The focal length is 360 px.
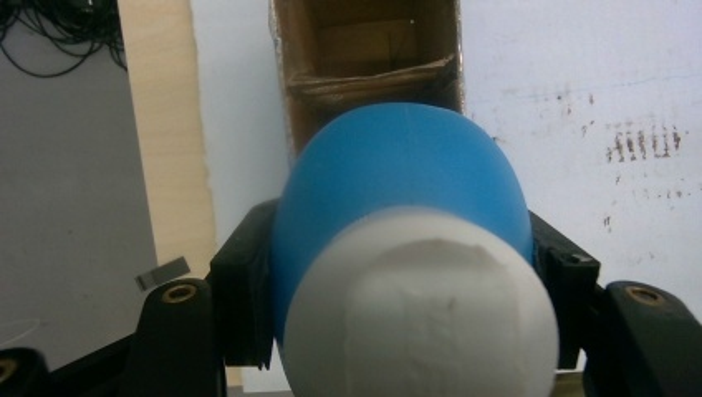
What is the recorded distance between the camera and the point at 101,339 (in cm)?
115.5

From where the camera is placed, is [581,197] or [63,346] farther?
[63,346]

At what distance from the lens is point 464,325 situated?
54 millimetres

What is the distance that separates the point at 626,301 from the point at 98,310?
142.2 centimetres

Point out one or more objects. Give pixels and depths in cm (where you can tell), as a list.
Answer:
- bottle [396, 181]
- white cap [414, 305]: 5.5 cm

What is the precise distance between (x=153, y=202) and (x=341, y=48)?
0.277 meters

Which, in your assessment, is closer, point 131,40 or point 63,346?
point 131,40

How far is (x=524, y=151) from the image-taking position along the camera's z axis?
1.210 feet

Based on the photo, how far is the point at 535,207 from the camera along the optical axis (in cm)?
37.3

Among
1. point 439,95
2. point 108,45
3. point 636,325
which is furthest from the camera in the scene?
point 108,45

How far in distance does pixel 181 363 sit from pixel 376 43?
0.358 metres

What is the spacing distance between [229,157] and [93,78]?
0.996m

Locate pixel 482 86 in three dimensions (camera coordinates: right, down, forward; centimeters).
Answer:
(13.4, -11.4, 36.5)

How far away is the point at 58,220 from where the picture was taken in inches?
44.27

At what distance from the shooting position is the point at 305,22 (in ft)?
0.956

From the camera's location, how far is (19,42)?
1.081 meters

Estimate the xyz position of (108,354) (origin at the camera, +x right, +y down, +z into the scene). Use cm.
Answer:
(-4.6, 2.9, 6.7)

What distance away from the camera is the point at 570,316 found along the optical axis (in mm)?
77
